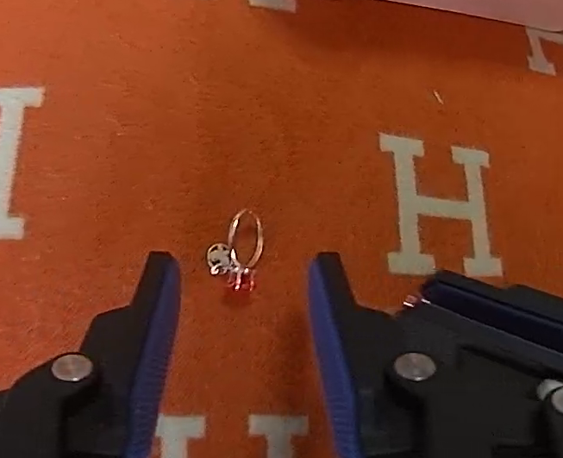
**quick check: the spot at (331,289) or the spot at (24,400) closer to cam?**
spot at (24,400)

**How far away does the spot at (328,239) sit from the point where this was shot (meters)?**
0.155

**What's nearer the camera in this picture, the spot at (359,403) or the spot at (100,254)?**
spot at (359,403)

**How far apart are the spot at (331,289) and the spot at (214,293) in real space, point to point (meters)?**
0.044

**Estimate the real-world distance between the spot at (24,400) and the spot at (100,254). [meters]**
0.068

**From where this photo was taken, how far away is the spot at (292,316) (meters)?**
0.147

